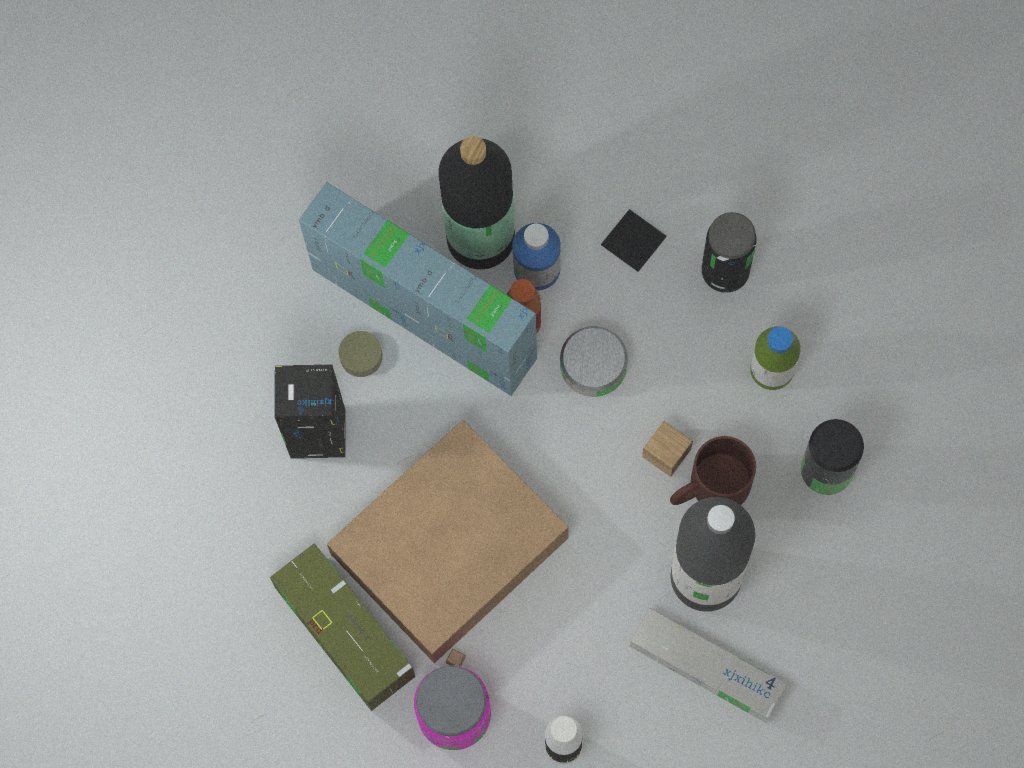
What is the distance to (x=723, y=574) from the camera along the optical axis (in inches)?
118.01

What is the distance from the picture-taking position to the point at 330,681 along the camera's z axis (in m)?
3.185

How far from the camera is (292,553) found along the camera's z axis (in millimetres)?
3231

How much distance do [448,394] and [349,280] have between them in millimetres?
190

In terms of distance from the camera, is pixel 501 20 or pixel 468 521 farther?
pixel 501 20

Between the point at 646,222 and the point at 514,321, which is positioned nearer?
the point at 514,321

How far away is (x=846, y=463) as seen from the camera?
3.125 meters

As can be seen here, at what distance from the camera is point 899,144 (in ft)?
11.054

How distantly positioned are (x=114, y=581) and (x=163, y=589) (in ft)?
0.204

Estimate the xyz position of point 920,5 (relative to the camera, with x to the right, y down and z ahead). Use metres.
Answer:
(0.537, -0.498, 3.424)

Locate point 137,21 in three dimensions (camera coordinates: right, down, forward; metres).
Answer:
(-0.494, -0.478, 3.437)

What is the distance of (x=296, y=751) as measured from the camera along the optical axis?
3.161 metres

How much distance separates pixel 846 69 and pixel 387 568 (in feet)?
2.946

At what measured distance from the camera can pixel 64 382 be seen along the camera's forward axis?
329.9 centimetres

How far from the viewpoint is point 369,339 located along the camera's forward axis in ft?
10.773

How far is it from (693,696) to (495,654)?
247mm

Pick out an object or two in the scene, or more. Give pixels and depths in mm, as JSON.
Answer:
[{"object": "bottle", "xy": [712, 553], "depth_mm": 2957}]
